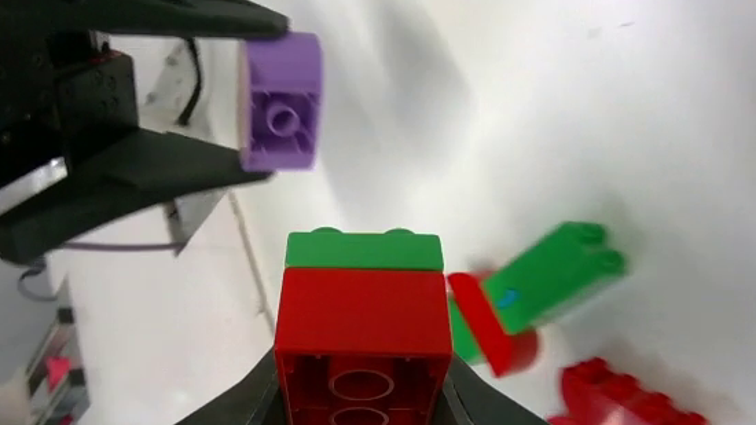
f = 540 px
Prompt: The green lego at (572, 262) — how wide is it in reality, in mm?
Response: 34

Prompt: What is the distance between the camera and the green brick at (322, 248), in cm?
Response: 10.9

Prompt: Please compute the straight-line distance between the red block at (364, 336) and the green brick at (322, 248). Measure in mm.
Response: 22

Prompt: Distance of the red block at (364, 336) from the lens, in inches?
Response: 3.8

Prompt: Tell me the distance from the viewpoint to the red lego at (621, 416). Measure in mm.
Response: 235

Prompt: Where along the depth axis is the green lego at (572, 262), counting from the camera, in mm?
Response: 253

